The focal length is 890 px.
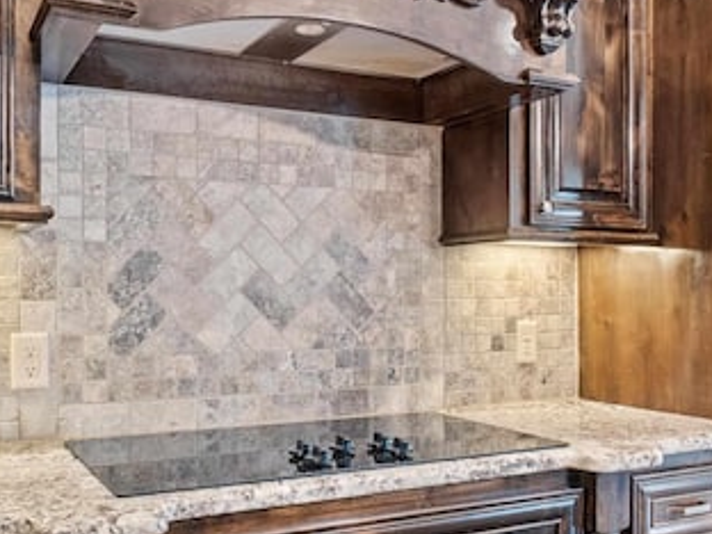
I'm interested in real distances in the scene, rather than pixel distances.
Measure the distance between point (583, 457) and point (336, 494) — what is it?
600mm

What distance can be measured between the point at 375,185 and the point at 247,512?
115 centimetres

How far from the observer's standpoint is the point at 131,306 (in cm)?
215

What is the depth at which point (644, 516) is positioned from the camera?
2033mm

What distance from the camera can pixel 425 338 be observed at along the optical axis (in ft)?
8.36

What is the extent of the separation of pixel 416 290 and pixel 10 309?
1075mm

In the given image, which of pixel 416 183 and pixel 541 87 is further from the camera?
pixel 416 183

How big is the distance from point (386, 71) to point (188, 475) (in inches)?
49.1

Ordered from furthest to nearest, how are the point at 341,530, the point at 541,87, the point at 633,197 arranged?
the point at 633,197 > the point at 541,87 > the point at 341,530

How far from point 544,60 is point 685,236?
0.68 metres

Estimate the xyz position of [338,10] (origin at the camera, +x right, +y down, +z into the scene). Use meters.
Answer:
(-0.03, -0.53, 1.88)

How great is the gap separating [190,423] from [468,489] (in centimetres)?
75

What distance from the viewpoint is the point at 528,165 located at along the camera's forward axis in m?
2.33

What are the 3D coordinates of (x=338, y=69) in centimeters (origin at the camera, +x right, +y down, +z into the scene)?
(-4, -53, 241)

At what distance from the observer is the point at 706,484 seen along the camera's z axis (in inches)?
84.2

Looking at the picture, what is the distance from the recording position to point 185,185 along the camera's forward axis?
2.23 metres

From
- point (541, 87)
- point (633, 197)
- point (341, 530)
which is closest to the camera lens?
point (341, 530)

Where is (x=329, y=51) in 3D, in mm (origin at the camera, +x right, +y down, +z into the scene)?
(-63, -531, 2226)

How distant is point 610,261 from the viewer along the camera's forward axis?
8.80 feet

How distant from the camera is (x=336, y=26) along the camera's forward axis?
1.93 meters

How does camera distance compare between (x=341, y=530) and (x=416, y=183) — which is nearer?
(x=341, y=530)

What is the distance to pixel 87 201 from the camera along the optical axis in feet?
6.96

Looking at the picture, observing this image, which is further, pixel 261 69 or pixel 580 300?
pixel 580 300
